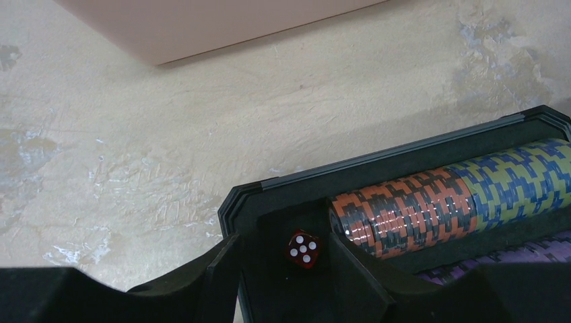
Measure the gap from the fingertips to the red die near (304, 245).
1.8 cm
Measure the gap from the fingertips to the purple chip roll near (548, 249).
13.4 cm
